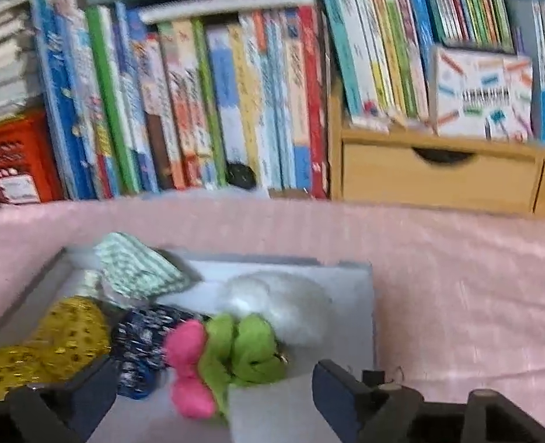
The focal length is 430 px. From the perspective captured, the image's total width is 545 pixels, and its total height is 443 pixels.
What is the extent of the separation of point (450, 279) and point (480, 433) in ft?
1.097

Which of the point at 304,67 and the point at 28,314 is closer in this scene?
the point at 28,314

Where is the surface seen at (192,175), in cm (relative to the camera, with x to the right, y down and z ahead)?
(-10.5, -6.2, 57.0)

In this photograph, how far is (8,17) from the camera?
447 millimetres

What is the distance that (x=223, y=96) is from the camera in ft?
1.735

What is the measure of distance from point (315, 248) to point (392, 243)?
0.080 m

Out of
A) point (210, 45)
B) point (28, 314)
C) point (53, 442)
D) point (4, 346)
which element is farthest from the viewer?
point (210, 45)

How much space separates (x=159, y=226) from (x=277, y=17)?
10.84 inches

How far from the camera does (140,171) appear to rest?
56.6 cm

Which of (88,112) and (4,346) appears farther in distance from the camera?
(88,112)

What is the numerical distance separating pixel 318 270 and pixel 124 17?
36.6cm

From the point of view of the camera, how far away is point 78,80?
484 millimetres

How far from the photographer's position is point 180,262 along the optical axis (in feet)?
1.272

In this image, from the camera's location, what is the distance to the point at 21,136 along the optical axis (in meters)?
0.498

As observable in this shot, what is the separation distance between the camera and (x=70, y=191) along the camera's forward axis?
56.3cm

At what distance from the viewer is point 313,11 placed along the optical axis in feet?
1.381

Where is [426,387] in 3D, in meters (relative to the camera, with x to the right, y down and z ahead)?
(0.113, 0.115, 0.281)

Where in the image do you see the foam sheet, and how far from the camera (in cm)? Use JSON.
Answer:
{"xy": [276, 431], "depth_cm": 19.5}
